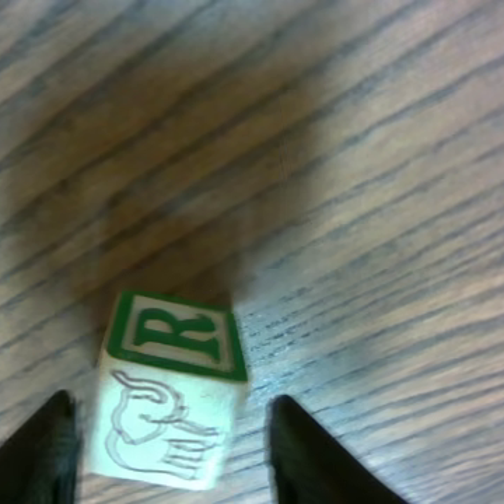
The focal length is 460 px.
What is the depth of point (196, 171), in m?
0.10
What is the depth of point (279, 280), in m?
0.11
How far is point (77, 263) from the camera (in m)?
0.11
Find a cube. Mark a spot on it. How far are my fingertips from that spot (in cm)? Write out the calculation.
Where the fingertips would meet: pixel (184, 417), depth: about 9.5 cm
Cube: pixel (171, 392), depth: about 9.0 cm
Forward = object depth - fingertip depth = 9.0 - 9.5 = -0.5 cm
Right of the fingertips: about -0.2 cm
Down from the fingertips: about -0.7 cm
Distance = sqrt(forward^2 + right^2 + down^2) = sqrt((-0.5)^2 + (-0.2)^2 + (-0.7)^2) = 0.9 cm
